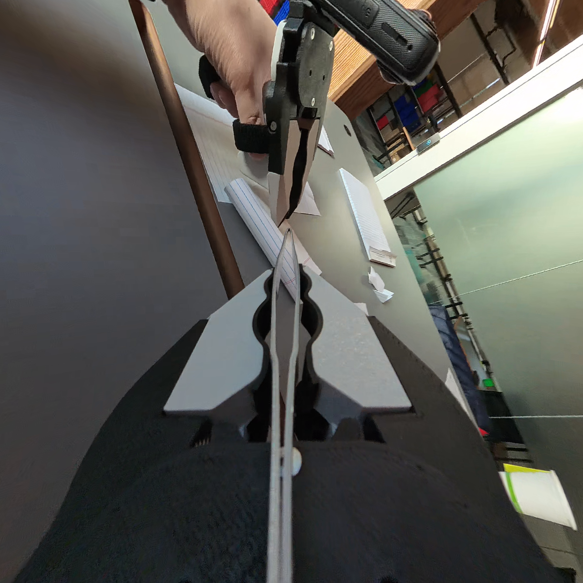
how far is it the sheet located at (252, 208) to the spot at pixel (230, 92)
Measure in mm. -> 102
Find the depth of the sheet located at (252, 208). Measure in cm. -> 24.1
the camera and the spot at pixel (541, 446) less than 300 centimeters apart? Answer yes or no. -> Yes
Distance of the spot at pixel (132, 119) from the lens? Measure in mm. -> 187
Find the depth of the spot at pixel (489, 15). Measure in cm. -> 460.5
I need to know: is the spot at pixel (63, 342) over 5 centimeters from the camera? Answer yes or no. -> Yes
